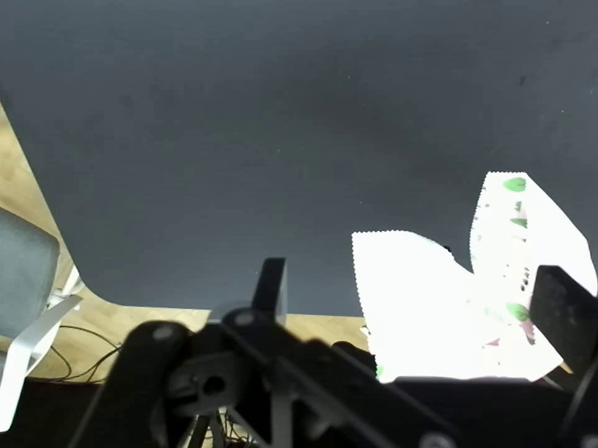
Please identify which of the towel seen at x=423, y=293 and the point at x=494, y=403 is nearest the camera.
The point at x=494, y=403
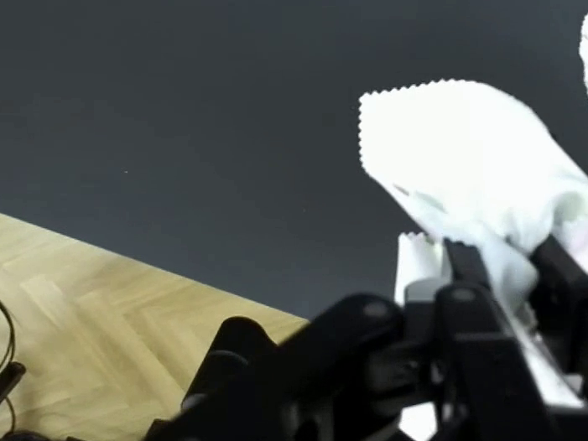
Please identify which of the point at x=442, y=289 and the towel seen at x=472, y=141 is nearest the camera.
The point at x=442, y=289
